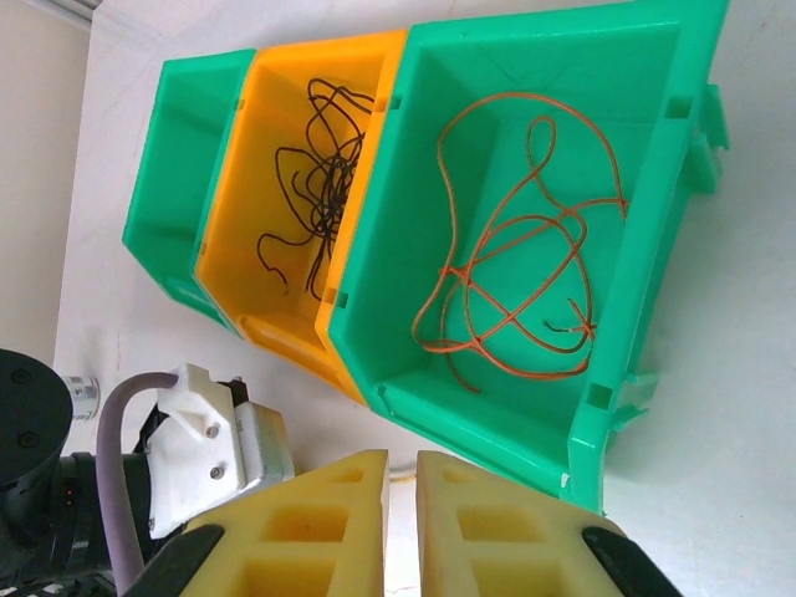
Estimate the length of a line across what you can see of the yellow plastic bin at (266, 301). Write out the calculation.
True size ~ 17.6 cm
Edge pixels: (277, 352), (313, 42)
Size in the image = sqrt((313 - 277)**2 + (352 - 42)**2) = 312 px
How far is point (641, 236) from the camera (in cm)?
14.5
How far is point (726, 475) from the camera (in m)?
0.188
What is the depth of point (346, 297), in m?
0.215
